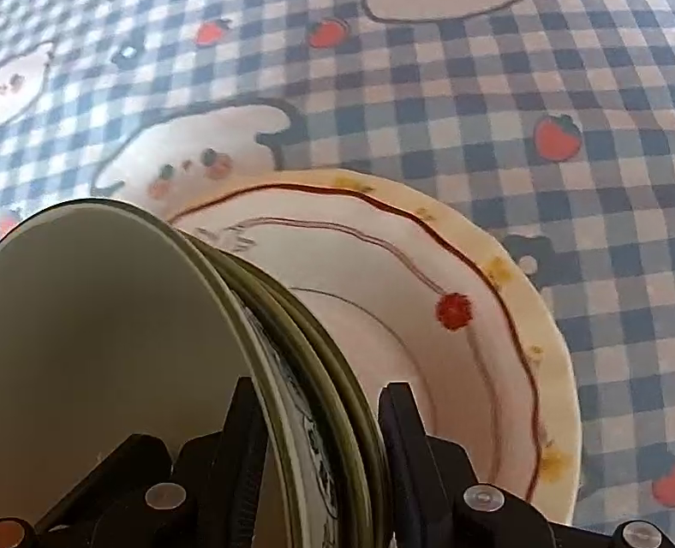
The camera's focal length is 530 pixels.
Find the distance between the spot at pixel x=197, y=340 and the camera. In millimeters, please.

Roughly 125 millimeters from the viewpoint.

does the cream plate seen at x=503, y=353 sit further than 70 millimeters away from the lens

yep

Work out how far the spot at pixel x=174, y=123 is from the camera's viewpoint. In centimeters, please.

Somewhere near 28.2 centimeters.

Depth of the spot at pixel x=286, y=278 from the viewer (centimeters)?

I'd estimate 19.4 centimeters.

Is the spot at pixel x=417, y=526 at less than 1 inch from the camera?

nope

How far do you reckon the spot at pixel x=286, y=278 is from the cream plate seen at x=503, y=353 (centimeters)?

roughly 8.3 centimeters

